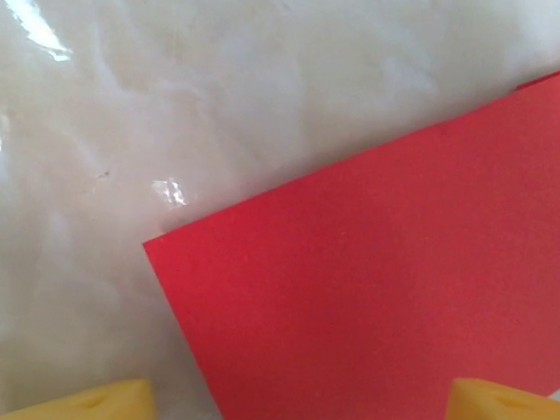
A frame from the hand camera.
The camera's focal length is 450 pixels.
Distance to pixel (457, 340) exceeds distance to pixel (56, 326) by how much? Give it in cm.
Answer: 2.8 centimetres.
Which is at a greater distance from the camera, pixel (192, 5) or pixel (489, 163)?
Answer: Pixel (489, 163) is further away.
How far is pixel (315, 266) from me, looking through this camera? Give it in cm.
Answer: Roughly 9.8 centimetres.
Estimate, in the real 3D scene, the distance from pixel (278, 193) to pixel (315, 266). Give it in cm.
Answer: They're about 1.8 centimetres apart.
Is pixel (278, 193) at less than 5 centimetres from the camera?
Answer: nope
How far does the camera sit from pixel (61, 295)? Give it in cm.
Answer: Pixel (61, 295) sits about 8.3 centimetres away.
What's the straight distance from pixel (457, 340) over to pixel (56, 326)? Give it in cm.
Answer: Roughly 9.2 centimetres.
